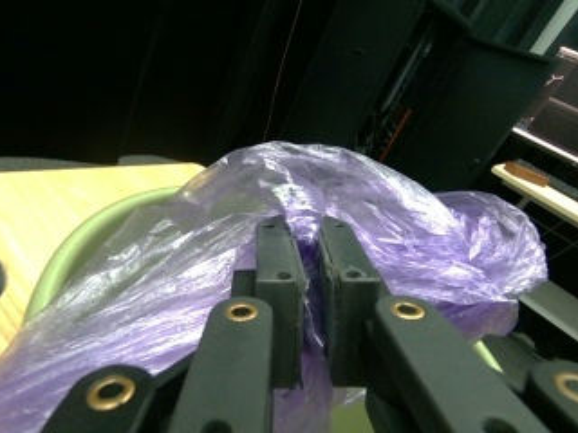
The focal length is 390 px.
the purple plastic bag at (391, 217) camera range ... 11.9 cm.
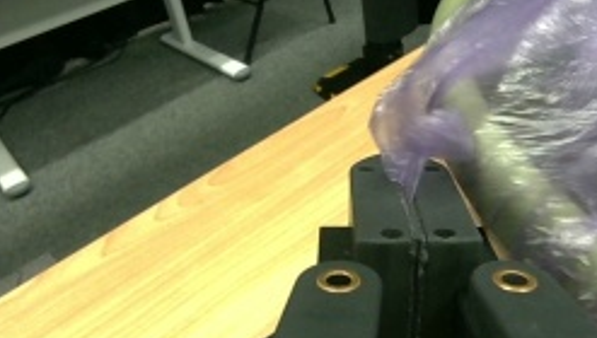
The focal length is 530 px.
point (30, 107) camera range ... 186.4 cm.
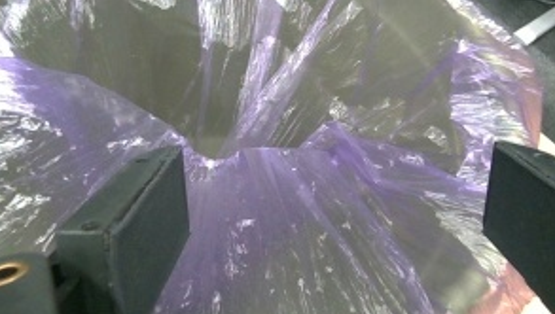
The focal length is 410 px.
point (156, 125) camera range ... 15.9 cm.
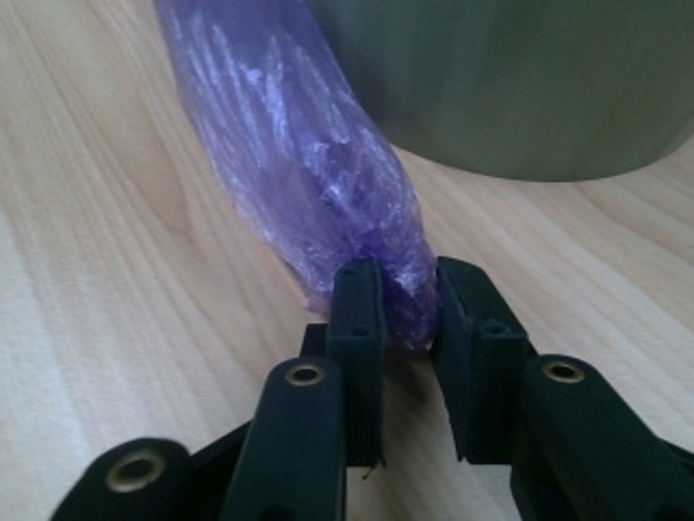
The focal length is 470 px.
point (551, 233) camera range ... 13.3 cm.
